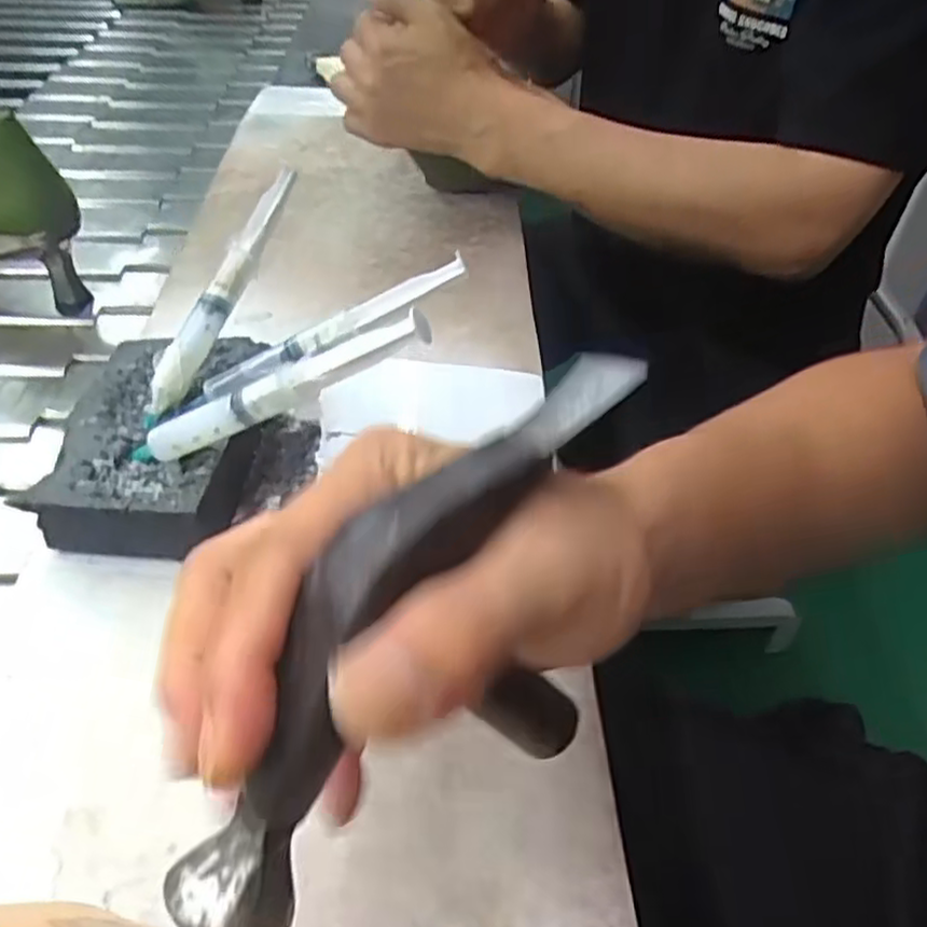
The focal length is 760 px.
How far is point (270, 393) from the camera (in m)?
0.32
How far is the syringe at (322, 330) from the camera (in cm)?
35.4
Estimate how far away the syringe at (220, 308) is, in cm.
38.2
